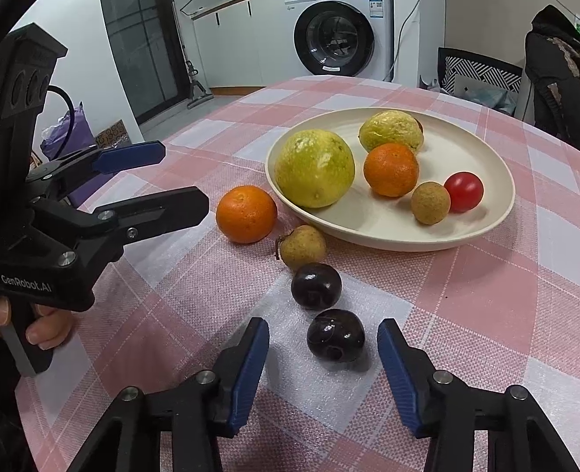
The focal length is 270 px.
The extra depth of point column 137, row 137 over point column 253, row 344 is 131.8 centimeters.
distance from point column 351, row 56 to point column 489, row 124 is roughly 118.5 centimeters
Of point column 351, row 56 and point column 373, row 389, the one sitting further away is point column 351, row 56.
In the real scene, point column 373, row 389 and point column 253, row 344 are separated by 5.9 centimeters, point to point.
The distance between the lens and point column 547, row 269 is 12.1 centimeters.
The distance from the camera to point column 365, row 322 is 12.8 centimeters.
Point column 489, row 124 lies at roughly 27.8 centimeters from the camera.
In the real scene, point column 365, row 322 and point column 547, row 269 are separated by 14.2 centimeters, point to point.
